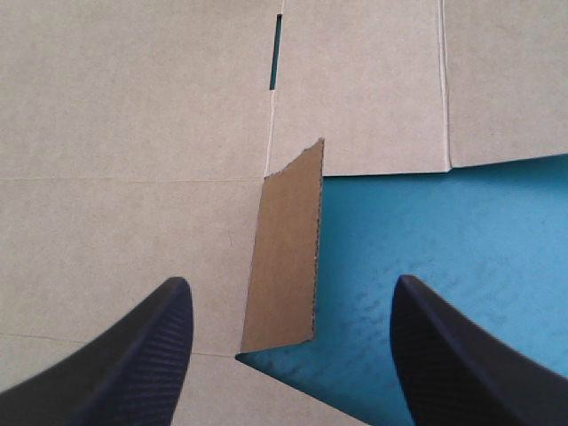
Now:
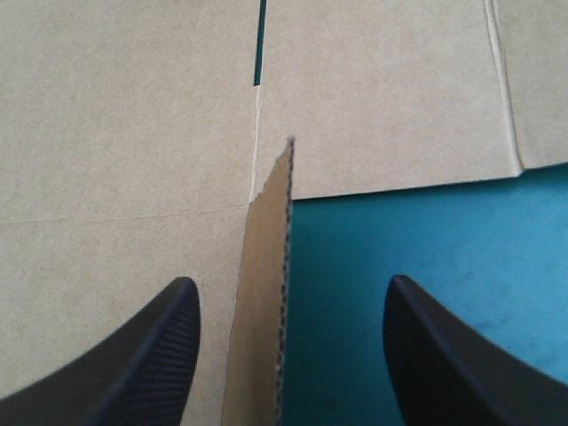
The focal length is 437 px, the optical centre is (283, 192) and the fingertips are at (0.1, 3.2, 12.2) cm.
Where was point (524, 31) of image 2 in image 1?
[462, 76]
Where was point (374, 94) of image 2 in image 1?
[359, 107]
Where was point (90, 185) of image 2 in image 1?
[132, 153]
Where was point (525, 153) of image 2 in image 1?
[454, 158]
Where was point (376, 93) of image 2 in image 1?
[361, 106]
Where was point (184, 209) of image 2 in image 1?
[213, 177]
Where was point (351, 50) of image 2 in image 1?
[344, 72]
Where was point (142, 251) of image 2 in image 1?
[180, 206]
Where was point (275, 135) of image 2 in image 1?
[285, 129]
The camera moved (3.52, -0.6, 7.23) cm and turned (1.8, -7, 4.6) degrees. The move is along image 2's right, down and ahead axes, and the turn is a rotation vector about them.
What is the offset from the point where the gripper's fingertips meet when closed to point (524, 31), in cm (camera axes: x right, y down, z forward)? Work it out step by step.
In image 1: (462, 76)
Lens distortion: small
Corrected for the turn = (462, 76) rotated by (-1.8, 7, -4.6) degrees = (516, 67)
Disparity in y = 67 - 31 = 36 px
Pixels from centre = 67 - 192 = -125 px
Depth = (focal length * move down - pixels from centre * move ahead) / disparity = (437 * (-0.6) - (-125) * 7.23) / 36 = (-262.2 - (-903.75)) / 36 = 641.55 / 36 = 17.8 cm
Right of the camera = (x - centre x) * depth / focal length = (524 - 283) * 17.8 / 437 = 9.8 cm
Down from the camera = (y - centre y) * depth / focal length = (31 - 192) * 17.8 / 437 = -6.6 cm
From the fingertips = (right, down, depth) - fingertips = (9.8, -6.6, 17.8) - (0.1, 3.2, 12.2) = (9.7, -9.8, 5.6) cm
Would the fingertips close on that exact spot? no
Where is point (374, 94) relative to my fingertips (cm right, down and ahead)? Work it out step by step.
In image 1: (359, 107)
Lens distortion: small
Corrected for the turn = (359, 107) rotated by (-1.8, 7, -4.6) degrees = (408, 111)
Disparity in x = 408 - 374 = 34 px
Pixels from centre = 408 - 283 = 125 px
Depth = (focal length * move right - pixels from centre * move ahead) / disparity = (437 * 3.52 - 125 * 7.23) / 34 = (1538.24 - 903.75) / 34 = 634.49 / 34 = 18.7 cm
Right of the camera = (x - centre x) * depth / focal length = (374 - 283) * 18.7 / 437 = 3.9 cm
Down from the camera = (y - centre y) * depth / focal length = (94 - 192) * 18.7 / 437 = -4.2 cm
From the fingertips = (right, down, depth) - fingertips = (3.9, -4.2, 18.7) - (0.1, 3.2, 12.2) = (3.8, -7.4, 6.5) cm
Would the fingertips close on that exact spot? no
